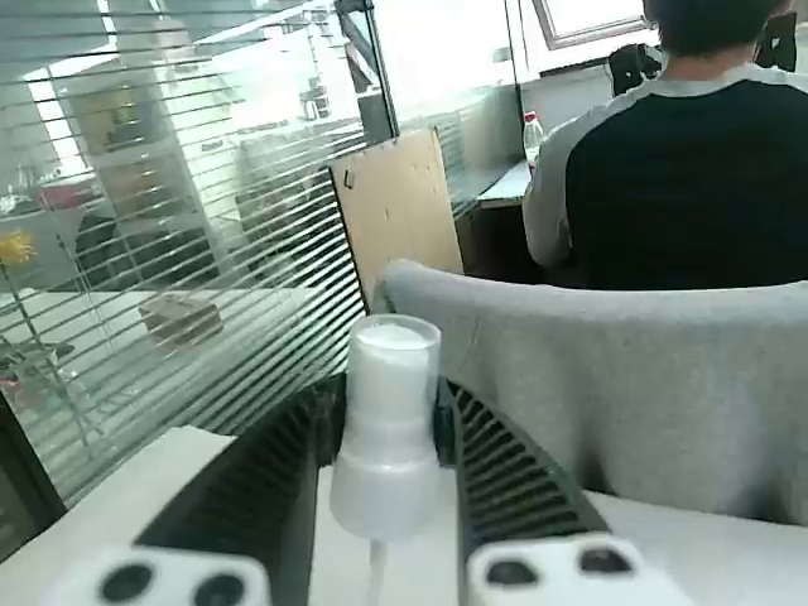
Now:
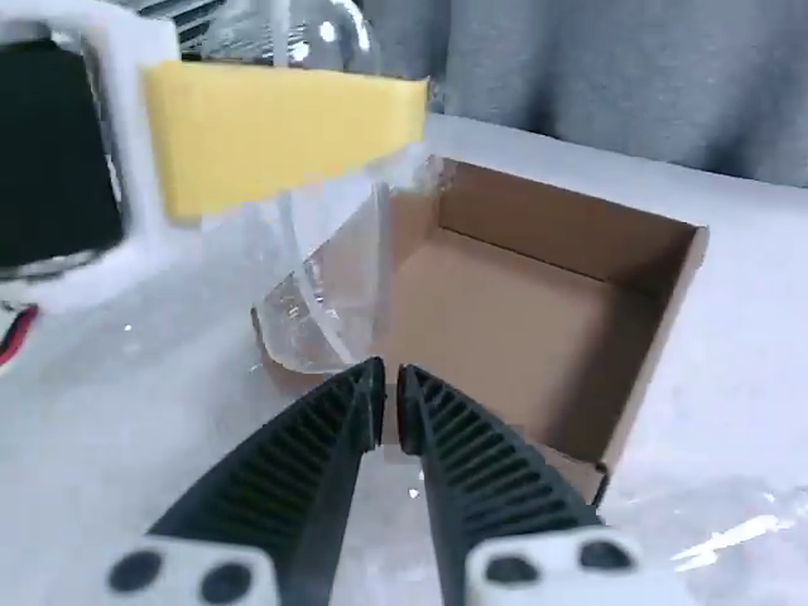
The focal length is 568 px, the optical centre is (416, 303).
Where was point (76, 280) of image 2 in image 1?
out of view
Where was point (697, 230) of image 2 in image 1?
out of view
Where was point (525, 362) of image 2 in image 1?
out of view
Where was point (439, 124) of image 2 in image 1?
hidden
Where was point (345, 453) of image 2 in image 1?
on the gripper
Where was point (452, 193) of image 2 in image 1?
hidden
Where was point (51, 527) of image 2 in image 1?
out of view
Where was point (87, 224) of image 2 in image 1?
moved
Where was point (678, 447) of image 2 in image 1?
out of view
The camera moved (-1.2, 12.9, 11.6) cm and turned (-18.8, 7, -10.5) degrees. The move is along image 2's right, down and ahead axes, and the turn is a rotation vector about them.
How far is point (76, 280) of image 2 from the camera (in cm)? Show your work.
In image 1: out of view, so can't triangulate
Depth: about 9.3 cm
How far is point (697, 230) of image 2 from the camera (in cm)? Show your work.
In image 1: out of view, so can't triangulate
Depth: about 26.4 cm
